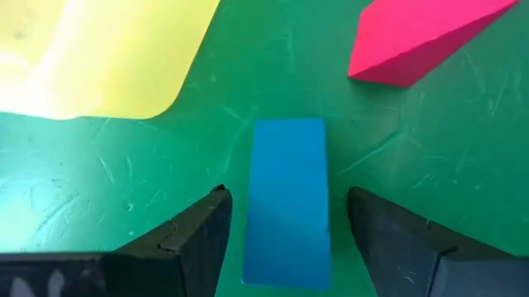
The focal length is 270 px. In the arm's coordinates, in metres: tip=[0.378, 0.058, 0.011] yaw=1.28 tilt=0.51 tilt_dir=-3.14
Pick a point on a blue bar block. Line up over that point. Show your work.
Blue bar block: pixel (287, 202)
Spot straight below the gripper: (291, 197)
Error right in the picture: about -0.001 m
Error up in the picture: about -0.001 m
Picture right, in the arm's axes = (cos(yaw), sin(yaw)) = (cos(1.28), sin(1.28)) = (0.287, 0.958)
Picture up, in the arm's axes = (-sin(yaw), cos(yaw)) = (-0.958, 0.287)
Move = error right * picture right + error up * picture up = -0.001 * (0.287, 0.958) + (-0.001) * (-0.958, 0.287) = (0.001, -0.001) m
Target = tip + move = (0.378, 0.058) + (0.001, -0.001) = (0.379, 0.057) m
Distance to move = sqrt(0.001^2 + (-0.001)^2) = 0.001 m
Already lined up (within 0.02 m)? 0.001 < 0.02, so yes
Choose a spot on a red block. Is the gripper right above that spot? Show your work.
Red block: pixel (413, 37)
Spot straight below the gripper: (291, 197)
Error right in the picture: about 0.037 m
Error up in the picture: about 0.047 m
Picture right, in the arm's axes = (cos(yaw), sin(yaw)) = (cos(1.28), sin(1.28)) = (0.287, 0.958)
Picture up, in the arm's axes = (-sin(yaw), cos(yaw)) = (-0.958, 0.287)
Move = error right * picture right + error up * picture up = 0.037 * (0.287, 0.958) + 0.047 * (-0.958, 0.287) = (-0.034, 0.049) m
Target = tip + move = (0.378, 0.058) + (-0.034, 0.049) = (0.344, 0.107) m
Distance to move = sqrt((-0.034)^2 + 0.049^2) = 0.060 m
Lined up (within 0.02 m)? 0.060 >= 0.02, so no
